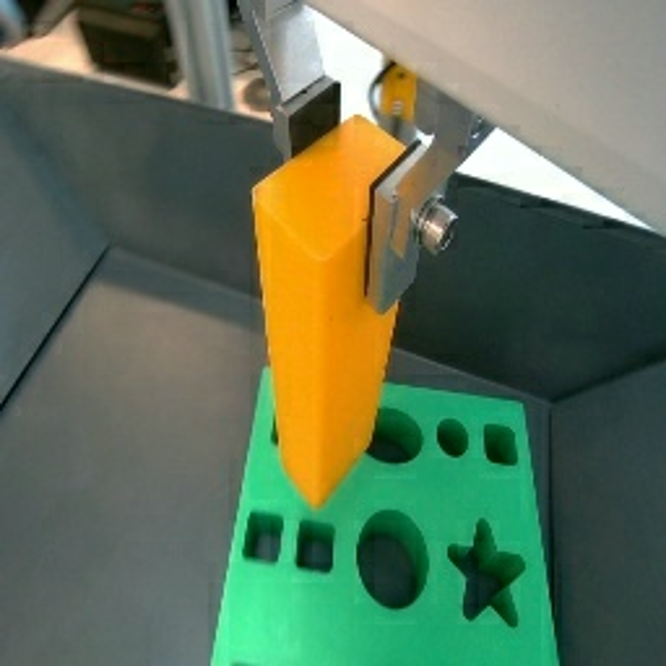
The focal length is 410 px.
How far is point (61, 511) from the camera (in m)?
0.357
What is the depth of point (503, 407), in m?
0.352
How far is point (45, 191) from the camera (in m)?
0.448
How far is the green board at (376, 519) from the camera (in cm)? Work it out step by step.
Physical size: about 22.9 cm
Edge pixels: (238, 519), (537, 519)
Apparent size = 537 - 238 = 299 px
Depth = focal length * physical size / apparent size = 410 * 22.9 / 299 = 31.4 cm
